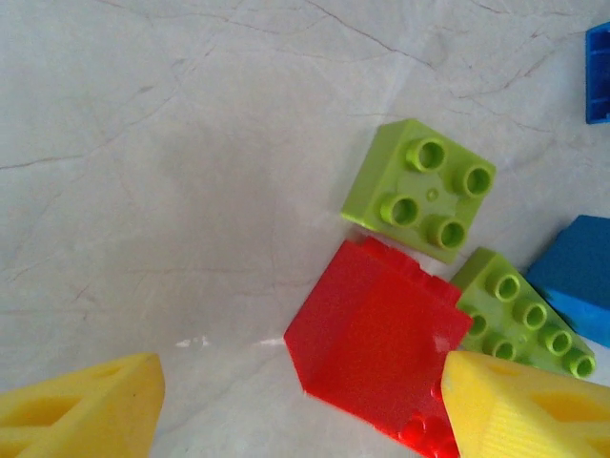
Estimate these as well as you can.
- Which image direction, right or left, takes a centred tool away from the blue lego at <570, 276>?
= left
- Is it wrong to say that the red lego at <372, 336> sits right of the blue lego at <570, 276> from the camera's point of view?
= yes
